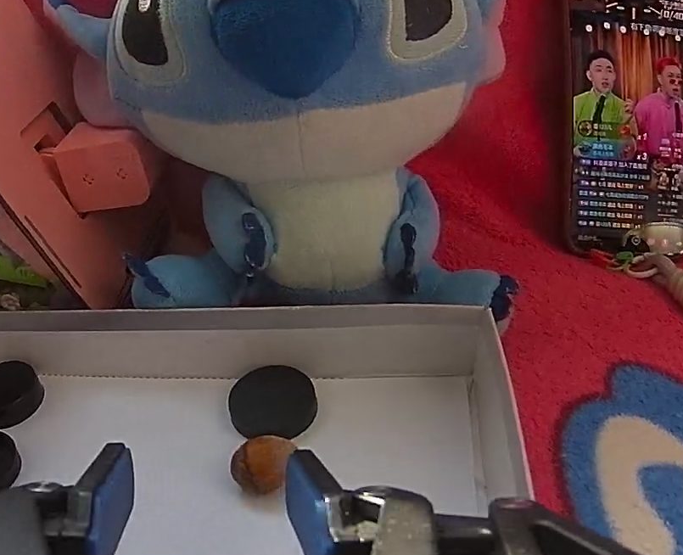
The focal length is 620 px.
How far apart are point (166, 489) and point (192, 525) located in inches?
0.75

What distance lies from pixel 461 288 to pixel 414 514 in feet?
0.544

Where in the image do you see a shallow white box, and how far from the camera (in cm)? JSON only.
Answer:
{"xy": [190, 323], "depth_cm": 23.8}

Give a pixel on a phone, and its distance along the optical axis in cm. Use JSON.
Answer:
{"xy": [631, 98], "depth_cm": 29.2}

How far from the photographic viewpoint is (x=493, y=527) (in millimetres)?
85

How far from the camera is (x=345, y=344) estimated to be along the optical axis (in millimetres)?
238

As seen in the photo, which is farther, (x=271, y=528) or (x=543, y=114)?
(x=543, y=114)

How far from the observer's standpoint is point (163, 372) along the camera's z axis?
0.249 metres

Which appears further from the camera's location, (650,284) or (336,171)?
(650,284)

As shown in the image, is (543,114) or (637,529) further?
(543,114)

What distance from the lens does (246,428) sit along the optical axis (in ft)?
0.735

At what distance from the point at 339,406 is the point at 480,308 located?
6.3cm

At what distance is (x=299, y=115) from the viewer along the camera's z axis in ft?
0.672

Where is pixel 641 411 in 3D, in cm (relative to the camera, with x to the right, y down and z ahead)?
(12.0, 4.9, 22.4)

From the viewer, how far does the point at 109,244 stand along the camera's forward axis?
273 millimetres

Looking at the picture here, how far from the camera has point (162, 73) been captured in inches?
8.14

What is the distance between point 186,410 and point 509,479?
126 mm

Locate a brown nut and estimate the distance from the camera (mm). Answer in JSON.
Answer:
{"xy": [262, 463], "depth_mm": 199}

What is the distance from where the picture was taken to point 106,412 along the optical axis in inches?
9.26

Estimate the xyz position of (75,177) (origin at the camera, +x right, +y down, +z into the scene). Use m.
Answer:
(-0.115, -0.045, 0.257)
